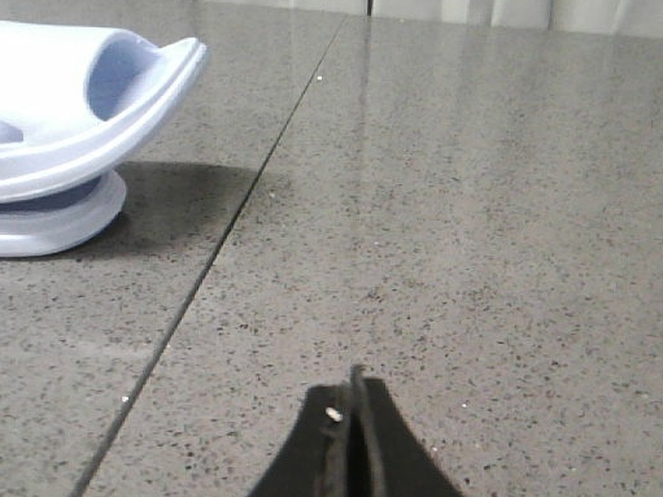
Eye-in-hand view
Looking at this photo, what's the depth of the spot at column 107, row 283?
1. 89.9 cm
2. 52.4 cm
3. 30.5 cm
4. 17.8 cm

3.

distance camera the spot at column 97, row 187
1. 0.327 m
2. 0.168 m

1.

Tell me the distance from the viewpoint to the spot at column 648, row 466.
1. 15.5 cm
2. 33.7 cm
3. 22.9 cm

3.

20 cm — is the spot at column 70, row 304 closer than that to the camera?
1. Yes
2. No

2.

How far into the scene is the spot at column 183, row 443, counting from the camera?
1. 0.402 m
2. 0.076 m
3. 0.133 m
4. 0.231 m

4.

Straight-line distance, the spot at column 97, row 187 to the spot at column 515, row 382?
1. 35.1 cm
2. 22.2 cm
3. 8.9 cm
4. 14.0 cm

2.

